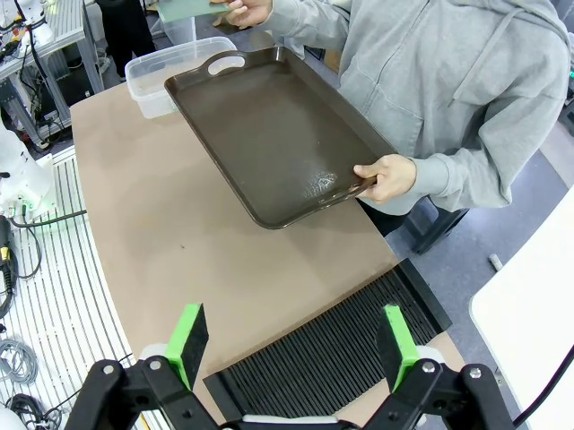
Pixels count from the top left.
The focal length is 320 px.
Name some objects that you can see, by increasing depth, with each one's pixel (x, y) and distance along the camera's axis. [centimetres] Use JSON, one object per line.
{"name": "black ribbed mat", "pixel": [324, 365], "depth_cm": 57.1}
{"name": "white table", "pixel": [524, 315], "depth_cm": 64.8}
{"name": "clear plastic container", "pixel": [147, 74], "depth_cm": 86.1}
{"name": "white table", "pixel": [67, 20], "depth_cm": 118.7}

